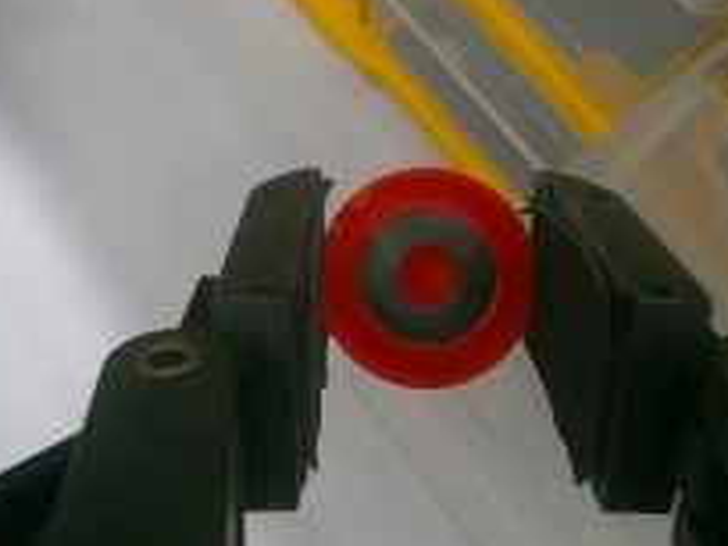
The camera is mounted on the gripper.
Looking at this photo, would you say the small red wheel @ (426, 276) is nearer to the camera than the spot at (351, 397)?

Yes.

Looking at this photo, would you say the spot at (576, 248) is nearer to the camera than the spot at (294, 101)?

Yes.

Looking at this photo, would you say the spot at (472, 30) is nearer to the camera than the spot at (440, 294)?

No.

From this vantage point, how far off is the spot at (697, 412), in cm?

Approx. 7.3 cm.

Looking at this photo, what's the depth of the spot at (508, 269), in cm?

Approx. 8.7 cm.

